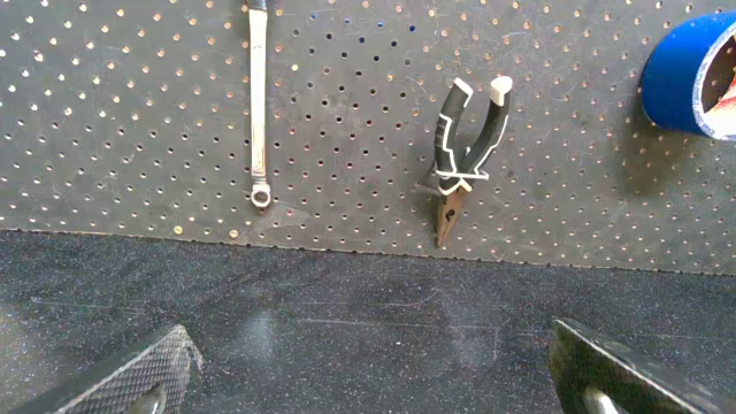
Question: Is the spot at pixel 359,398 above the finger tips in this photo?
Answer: No.

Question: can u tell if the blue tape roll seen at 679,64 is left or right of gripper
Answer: Right.

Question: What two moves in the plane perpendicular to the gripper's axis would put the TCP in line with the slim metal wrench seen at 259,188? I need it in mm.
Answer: 106 mm left; 60 mm down.

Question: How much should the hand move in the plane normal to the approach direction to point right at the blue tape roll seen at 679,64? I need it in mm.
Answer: 226 mm right; 46 mm up.

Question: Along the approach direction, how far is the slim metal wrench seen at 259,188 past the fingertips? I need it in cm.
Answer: 23.2 cm.

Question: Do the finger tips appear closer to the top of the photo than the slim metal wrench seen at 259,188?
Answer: No.

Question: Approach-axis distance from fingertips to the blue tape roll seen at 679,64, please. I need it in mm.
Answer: 244 mm.

